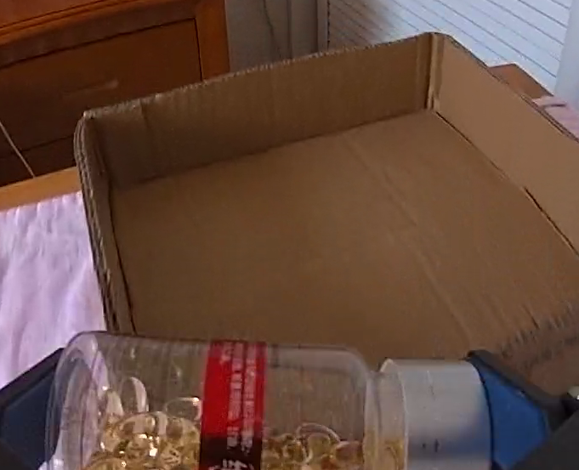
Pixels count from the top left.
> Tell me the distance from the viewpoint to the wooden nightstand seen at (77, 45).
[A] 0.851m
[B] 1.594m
[A] 0.851m
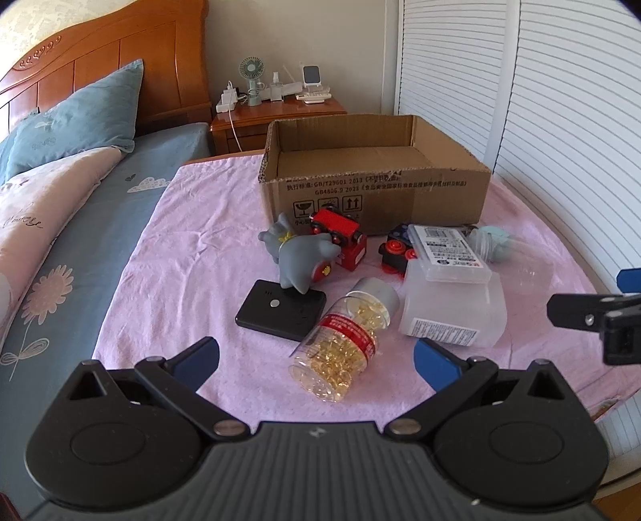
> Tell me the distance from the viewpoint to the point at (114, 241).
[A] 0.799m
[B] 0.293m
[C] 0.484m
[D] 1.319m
[C] 0.484m
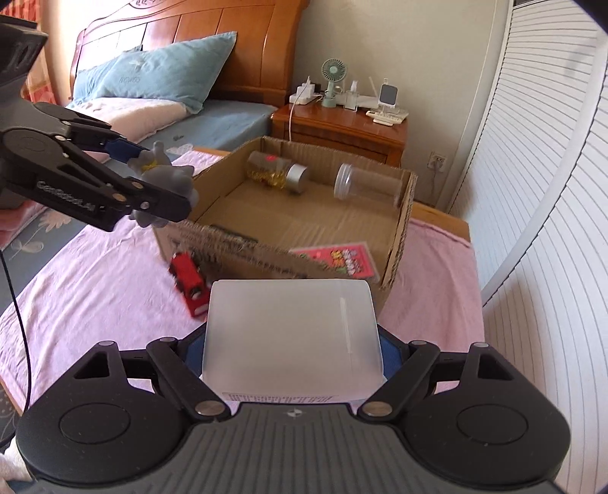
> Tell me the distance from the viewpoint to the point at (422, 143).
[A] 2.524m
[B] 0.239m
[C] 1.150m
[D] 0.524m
[C] 1.150m
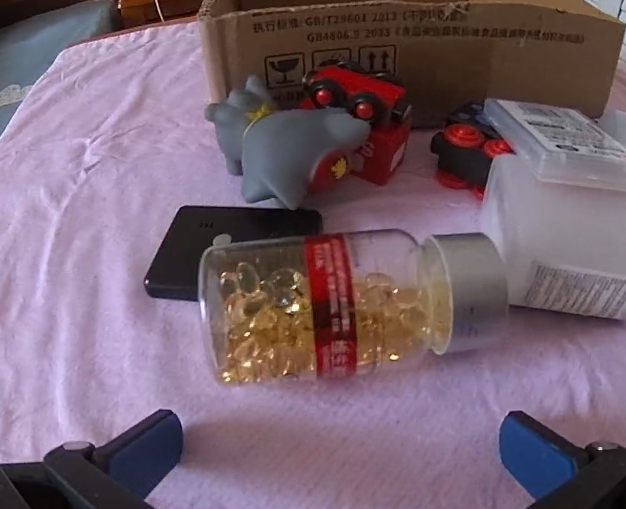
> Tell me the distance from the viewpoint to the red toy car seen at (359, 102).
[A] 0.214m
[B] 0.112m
[A] 0.214m
